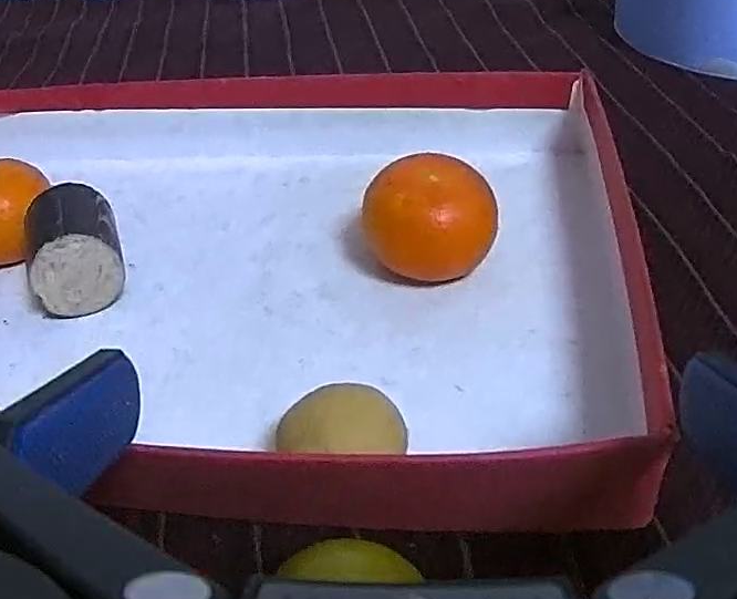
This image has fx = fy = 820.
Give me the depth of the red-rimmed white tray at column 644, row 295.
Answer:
20.3 centimeters
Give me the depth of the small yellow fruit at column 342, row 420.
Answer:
19.0 centimeters
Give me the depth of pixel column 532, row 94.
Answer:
31.2 centimeters
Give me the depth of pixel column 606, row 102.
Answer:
36.5 centimeters
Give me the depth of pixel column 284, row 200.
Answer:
31.3 centimeters
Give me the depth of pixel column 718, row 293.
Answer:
24.5 centimeters
